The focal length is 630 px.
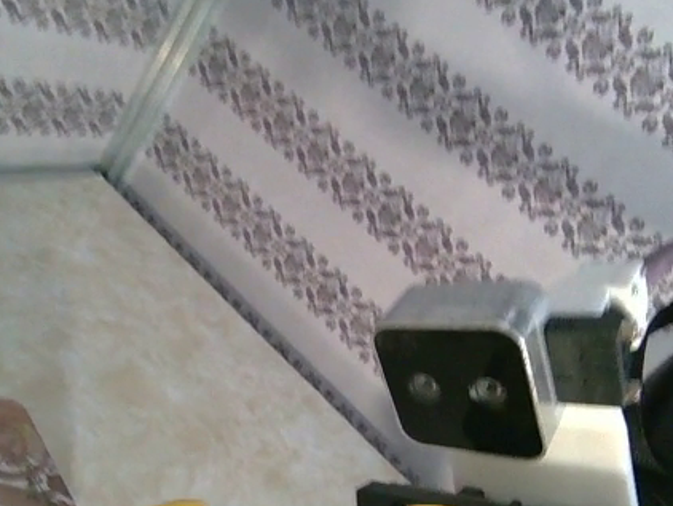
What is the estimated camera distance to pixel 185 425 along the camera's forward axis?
581 mm

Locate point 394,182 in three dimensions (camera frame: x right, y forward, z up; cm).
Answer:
(6.8, 75.5, 8.2)

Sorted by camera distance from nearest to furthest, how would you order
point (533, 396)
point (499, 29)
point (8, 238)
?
1. point (533, 396)
2. point (8, 238)
3. point (499, 29)

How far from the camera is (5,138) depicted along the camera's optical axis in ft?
2.376

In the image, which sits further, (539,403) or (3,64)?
(3,64)

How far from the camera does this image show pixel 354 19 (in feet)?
2.449

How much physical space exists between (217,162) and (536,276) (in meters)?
0.433

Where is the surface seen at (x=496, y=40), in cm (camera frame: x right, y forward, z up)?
(16.8, 68.9, 22.2)

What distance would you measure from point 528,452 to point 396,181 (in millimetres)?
608

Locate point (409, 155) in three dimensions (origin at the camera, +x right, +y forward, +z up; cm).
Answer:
(8.3, 74.4, 11.1)

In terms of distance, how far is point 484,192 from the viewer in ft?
2.348

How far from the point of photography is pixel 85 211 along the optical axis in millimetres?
757

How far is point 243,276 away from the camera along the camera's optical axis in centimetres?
85.7

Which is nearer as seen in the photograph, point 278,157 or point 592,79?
point 592,79

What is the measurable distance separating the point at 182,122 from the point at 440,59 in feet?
1.173

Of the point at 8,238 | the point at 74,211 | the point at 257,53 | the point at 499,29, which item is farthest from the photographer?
the point at 257,53

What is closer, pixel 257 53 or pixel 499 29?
pixel 499 29

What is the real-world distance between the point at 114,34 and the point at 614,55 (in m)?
0.555

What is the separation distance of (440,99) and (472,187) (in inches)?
4.08

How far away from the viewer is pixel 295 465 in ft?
2.064

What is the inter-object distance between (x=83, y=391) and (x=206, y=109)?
17.37 inches

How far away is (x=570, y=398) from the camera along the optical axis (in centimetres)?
15.9

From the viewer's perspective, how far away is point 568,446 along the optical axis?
0.170 metres
